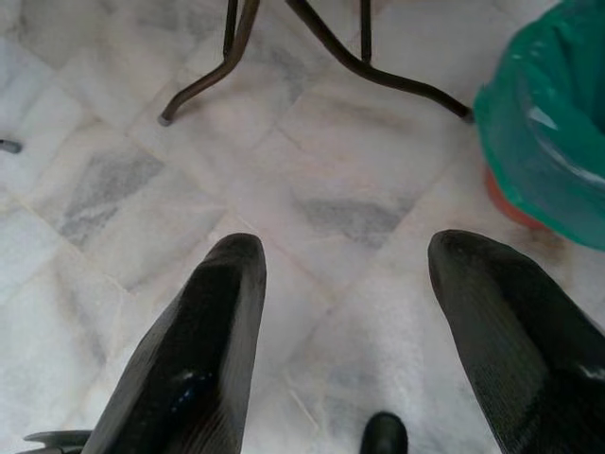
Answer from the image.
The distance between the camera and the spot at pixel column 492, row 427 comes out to 72 millimetres.
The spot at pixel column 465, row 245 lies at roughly 84 millimetres from the camera.
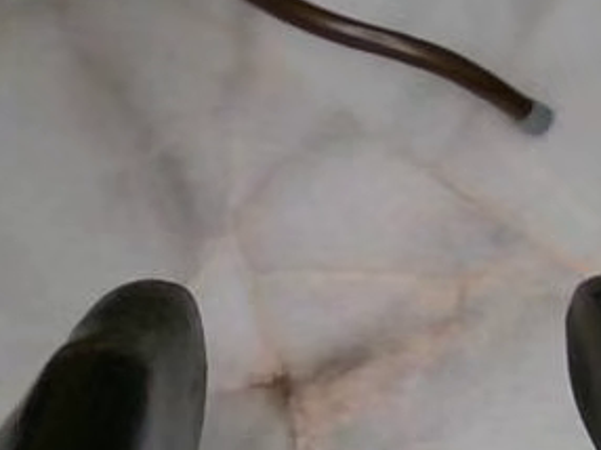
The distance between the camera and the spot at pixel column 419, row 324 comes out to 670 millimetres.
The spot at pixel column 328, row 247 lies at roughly 701 millimetres from the camera.
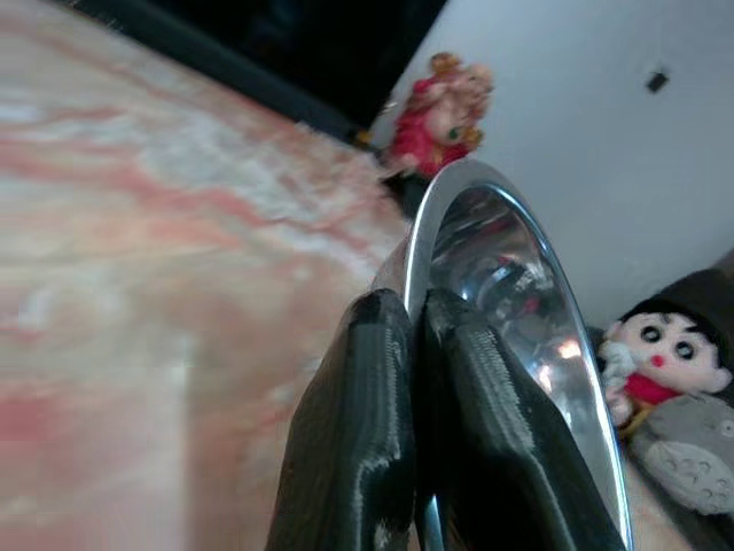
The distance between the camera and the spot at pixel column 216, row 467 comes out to 205 millimetres.
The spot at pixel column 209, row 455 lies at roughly 207 millimetres from the camera.
